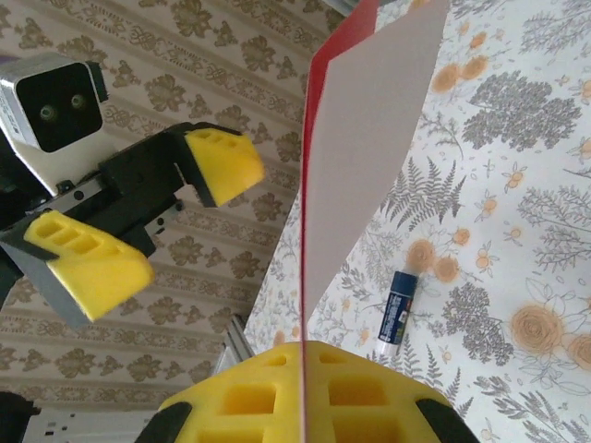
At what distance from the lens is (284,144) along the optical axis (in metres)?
0.781

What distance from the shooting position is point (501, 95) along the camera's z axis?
39.5 cm

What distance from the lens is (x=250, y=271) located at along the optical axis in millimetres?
831

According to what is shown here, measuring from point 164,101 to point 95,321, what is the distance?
0.455 m

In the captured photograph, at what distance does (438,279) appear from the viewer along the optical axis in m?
0.403

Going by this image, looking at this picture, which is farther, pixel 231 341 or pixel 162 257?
pixel 231 341

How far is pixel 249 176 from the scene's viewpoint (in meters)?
0.242

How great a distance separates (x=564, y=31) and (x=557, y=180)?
0.516 feet

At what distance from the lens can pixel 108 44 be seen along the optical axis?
1.970ft

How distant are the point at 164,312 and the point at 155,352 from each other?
0.097 m

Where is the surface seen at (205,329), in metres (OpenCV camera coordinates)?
(-0.212, 0.247, 0.823)

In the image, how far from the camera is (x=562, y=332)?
29.0 centimetres

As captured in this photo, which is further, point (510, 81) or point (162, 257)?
point (162, 257)

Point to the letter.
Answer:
[369, 138]

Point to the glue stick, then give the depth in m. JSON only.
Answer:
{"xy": [399, 309], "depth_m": 0.413}

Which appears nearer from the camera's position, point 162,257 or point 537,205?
point 537,205

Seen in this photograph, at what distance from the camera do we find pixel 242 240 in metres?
0.802

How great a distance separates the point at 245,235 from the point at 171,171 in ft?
1.777

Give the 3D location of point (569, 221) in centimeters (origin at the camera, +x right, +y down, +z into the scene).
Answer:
(23.4, 0.1, 30.7)
